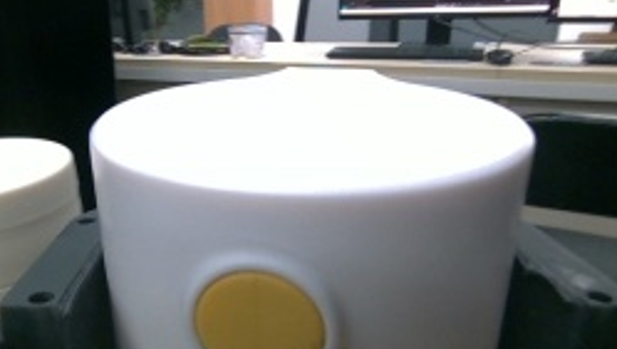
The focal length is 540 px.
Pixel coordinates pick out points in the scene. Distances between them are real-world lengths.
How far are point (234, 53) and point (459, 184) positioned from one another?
1718 millimetres

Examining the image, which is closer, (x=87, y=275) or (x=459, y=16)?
(x=87, y=275)

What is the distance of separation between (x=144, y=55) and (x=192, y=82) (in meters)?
0.280

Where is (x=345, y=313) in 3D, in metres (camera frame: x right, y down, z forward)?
(0.004, 0.015, 0.060)

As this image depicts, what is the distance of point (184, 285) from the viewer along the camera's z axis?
0.062m

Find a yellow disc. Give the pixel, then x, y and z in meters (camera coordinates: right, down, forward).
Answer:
(258, 327), at (-0.006, 0.018, 0.061)

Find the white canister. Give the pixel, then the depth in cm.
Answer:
(315,283), 5.8 cm

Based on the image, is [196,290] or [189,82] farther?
[189,82]

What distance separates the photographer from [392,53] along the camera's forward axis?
5.379ft

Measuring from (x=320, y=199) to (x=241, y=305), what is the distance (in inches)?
0.61

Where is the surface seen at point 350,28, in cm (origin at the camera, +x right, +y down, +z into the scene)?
(16.2, -58.8, 225.7)

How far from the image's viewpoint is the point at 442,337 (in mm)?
67

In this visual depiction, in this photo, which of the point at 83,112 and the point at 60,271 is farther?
the point at 83,112

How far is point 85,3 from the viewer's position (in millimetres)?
1373

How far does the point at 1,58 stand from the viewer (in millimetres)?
1376

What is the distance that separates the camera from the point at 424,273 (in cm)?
6.2

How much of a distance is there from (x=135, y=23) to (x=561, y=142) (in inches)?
66.91

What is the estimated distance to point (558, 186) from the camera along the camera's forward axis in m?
0.908

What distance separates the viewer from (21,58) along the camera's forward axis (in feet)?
4.561
